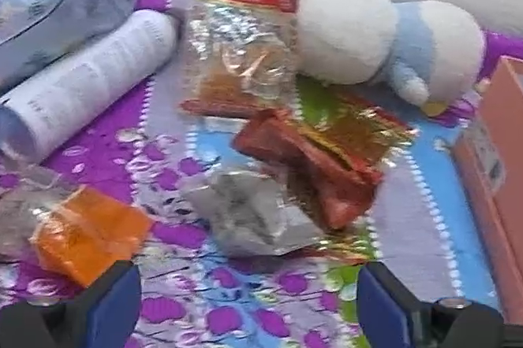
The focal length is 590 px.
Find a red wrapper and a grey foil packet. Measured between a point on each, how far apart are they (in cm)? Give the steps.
Red wrapper: at (315, 167), depth ≈ 46.4 cm
Grey foil packet: at (252, 214), depth ≈ 43.4 cm
Difference across the image ≈ 6.0 cm
Depth difference = 46.4 - 43.4 = 3.0 cm
Straight-line distance = √(difference across the image² + depth difference²) = √(6.0² + 3.0²) = 6.7 cm
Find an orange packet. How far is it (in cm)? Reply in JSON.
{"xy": [86, 238], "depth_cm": 36.5}
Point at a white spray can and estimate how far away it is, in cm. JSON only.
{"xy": [86, 84], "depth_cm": 45.6}
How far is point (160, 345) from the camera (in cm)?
33.7
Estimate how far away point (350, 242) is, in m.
0.445
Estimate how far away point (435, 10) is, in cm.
57.1
